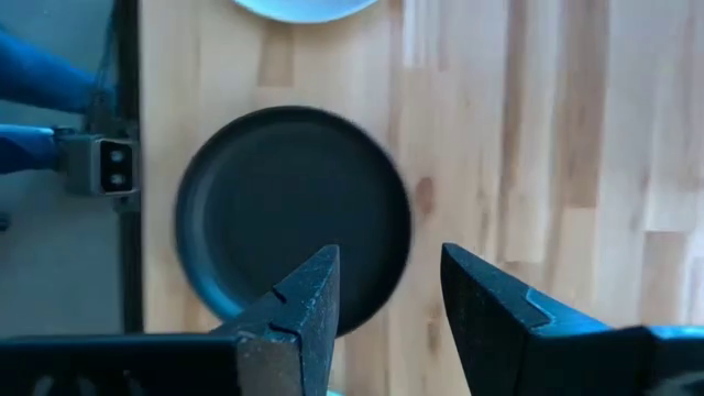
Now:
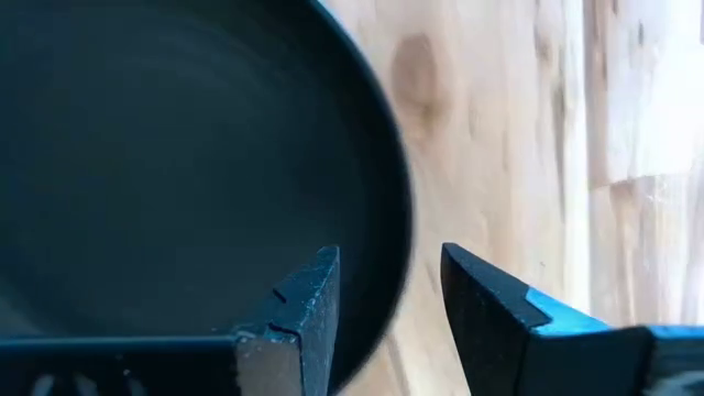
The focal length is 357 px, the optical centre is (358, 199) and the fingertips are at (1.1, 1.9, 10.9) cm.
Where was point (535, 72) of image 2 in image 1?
[474, 202]
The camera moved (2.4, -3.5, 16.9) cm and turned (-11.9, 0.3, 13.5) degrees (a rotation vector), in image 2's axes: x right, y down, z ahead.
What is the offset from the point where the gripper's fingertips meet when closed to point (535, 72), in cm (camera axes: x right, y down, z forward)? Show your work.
In image 1: (474, 202)
Lens distortion: small
Without the rotation = (474, 202) rotated by (11.9, -0.3, -13.5) degrees = (464, 100)
Parallax in x = 464 − 535 = -71 px
Pixels from centre = 464 − 358 = 106 px
Depth = (focal length × move right − pixels from centre × move ahead) / parallax = (357 × 2.4 − 106 × 16.9) / (-71) = (856.8 − 1791.4) / (-71) = -934.6 / (-71) = 13.2 cm
Right of the camera = (x − centre x) × depth / focal length = (535 − 358) × 13.2 / 357 = 6.5 cm
Down from the camera = (y − centre y) × depth / focal length = (72 − 199) × 13.2 / 357 = -4.7 cm
From the fingertips = (right, down, depth) − fingertips = (6.5, -4.7, 13.2) − (1.1, 1.9, 10.9) = (5.4, -6.6, 2.3) cm
Between the fingers? no
